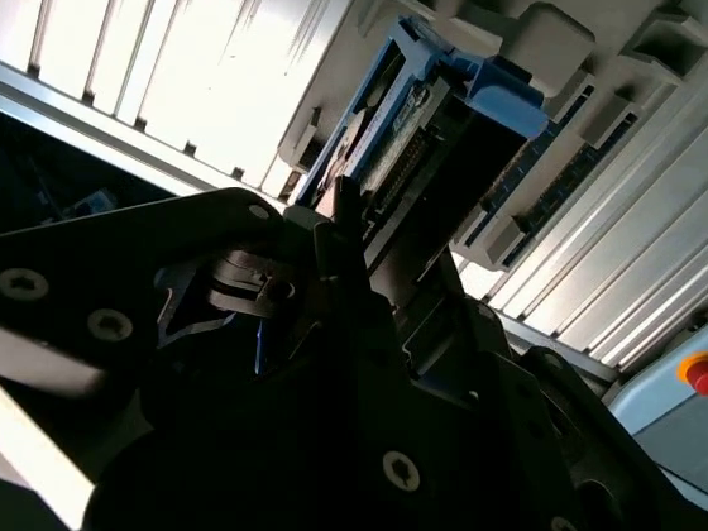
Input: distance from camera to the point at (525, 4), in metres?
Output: 0.321 m
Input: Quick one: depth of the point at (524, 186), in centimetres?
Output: 38.0 cm
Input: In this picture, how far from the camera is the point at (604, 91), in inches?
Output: 13.6 in
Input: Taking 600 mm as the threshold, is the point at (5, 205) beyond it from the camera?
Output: Yes
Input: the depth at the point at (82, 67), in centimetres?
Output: 34.4 cm
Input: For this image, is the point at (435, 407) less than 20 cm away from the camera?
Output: Yes
